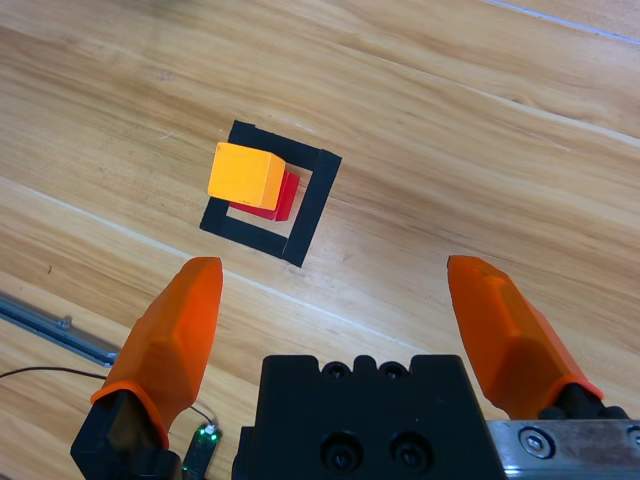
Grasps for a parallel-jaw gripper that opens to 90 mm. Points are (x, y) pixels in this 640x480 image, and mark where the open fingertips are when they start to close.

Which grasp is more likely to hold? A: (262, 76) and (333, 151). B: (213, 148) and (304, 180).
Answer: B

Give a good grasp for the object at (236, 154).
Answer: [[200, 169], [312, 184]]

